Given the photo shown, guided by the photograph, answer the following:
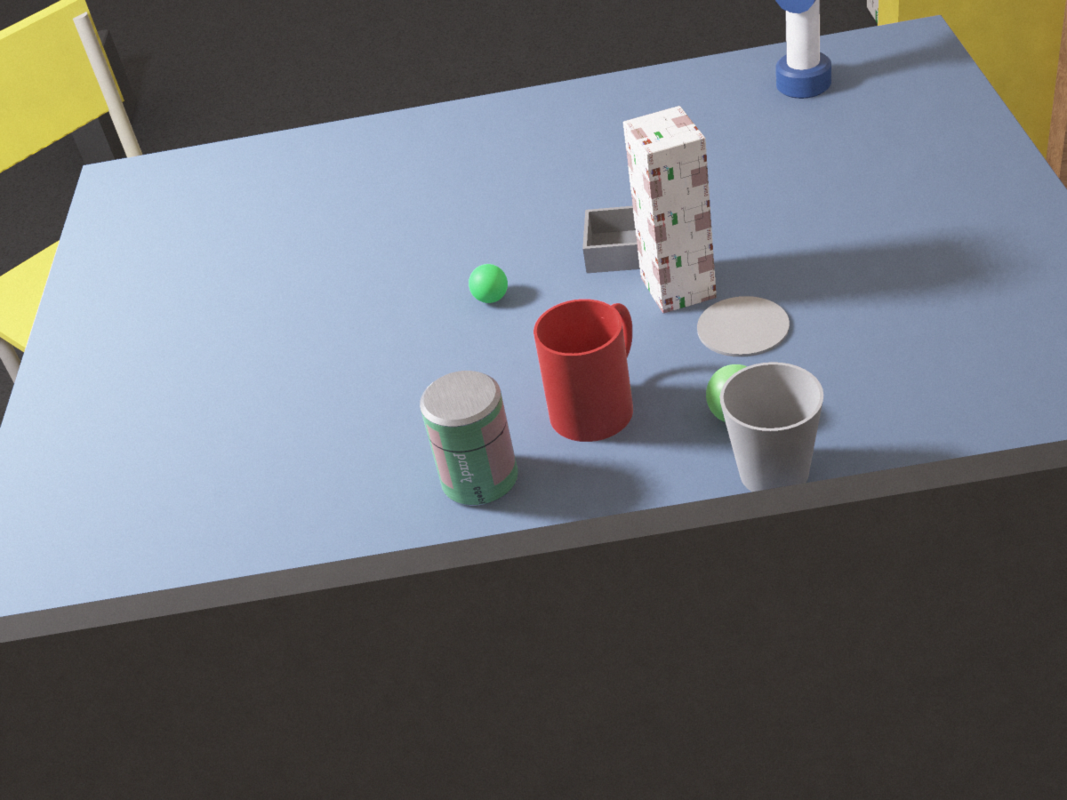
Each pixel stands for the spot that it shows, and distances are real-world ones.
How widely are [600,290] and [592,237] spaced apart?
0.10 metres

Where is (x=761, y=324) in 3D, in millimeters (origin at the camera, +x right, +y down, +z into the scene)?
(235, -77, 1379)

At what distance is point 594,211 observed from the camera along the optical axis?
5.001ft

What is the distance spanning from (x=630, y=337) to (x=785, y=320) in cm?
17.2

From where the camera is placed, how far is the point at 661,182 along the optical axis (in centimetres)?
131.7

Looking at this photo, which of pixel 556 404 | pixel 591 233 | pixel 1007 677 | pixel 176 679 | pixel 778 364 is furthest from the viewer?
pixel 591 233

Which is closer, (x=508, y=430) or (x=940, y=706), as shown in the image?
(x=940, y=706)

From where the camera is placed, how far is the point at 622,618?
0.79 m

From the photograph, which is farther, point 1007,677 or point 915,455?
point 915,455

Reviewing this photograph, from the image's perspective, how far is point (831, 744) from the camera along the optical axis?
899mm

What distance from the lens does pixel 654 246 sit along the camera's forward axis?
1.37 meters

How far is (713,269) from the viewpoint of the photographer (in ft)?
4.61

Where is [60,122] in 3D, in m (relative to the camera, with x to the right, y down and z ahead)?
(-0.836, -0.490, 2.362)

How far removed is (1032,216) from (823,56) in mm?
387

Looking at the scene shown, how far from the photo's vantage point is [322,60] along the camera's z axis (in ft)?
12.73

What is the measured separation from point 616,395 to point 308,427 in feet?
1.07

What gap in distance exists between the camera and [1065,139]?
2529 millimetres
